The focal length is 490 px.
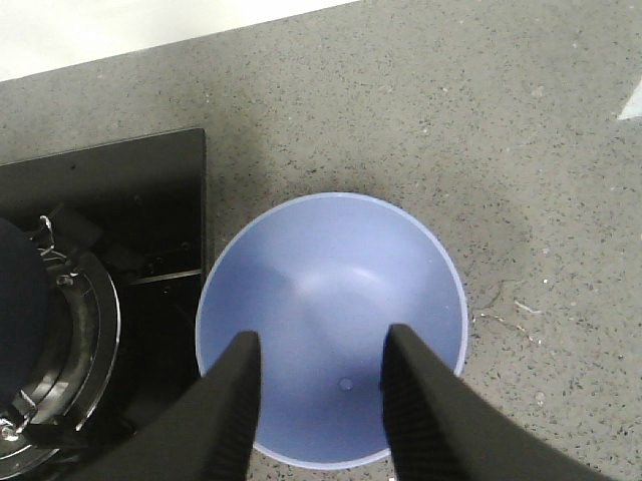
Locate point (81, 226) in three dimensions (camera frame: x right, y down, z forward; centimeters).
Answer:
(-17.7, -0.2, 36.0)

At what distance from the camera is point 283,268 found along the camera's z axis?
32.9cm

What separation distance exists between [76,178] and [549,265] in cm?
38.1

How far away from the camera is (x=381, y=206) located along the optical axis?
291mm

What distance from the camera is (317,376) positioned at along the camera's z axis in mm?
312

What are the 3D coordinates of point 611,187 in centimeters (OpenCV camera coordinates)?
(19.8, -2.9, 34.2)

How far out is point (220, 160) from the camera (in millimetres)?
414

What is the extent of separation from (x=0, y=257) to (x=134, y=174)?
0.151 m

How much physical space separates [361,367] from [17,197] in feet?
1.090

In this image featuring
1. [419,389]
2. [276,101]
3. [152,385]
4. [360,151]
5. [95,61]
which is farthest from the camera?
[95,61]

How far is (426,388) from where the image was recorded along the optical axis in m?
0.085

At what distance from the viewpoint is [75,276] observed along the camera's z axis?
1.235 feet

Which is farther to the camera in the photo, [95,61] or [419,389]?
[95,61]

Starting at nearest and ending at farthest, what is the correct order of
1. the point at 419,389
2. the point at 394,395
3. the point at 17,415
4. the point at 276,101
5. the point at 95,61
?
1. the point at 419,389
2. the point at 394,395
3. the point at 17,415
4. the point at 276,101
5. the point at 95,61

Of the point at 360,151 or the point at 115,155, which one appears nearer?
the point at 360,151

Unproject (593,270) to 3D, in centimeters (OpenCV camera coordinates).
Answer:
(17.5, 2.6, 32.2)

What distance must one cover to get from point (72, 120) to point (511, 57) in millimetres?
393

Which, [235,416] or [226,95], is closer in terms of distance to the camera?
[235,416]

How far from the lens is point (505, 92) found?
1.277 ft

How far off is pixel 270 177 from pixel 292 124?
0.052 metres

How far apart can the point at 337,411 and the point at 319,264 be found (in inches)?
3.78

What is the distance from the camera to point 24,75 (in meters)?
0.494

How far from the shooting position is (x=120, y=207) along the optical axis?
1.328ft
